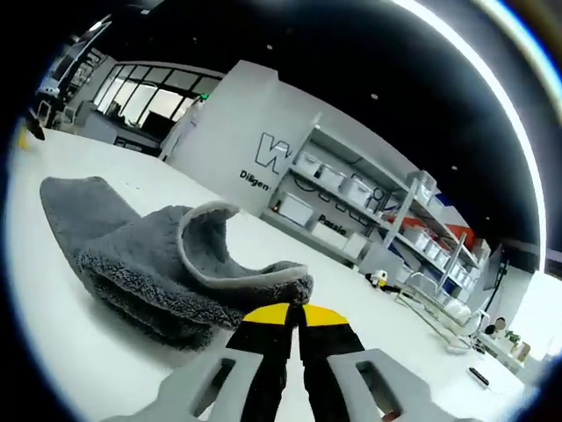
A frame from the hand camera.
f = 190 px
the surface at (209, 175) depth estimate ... 244.2 cm
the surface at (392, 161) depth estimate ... 258.3 cm
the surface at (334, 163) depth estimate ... 255.5 cm
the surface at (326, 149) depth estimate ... 249.0 cm
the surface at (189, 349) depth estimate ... 10.5 cm
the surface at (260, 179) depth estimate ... 254.1 cm
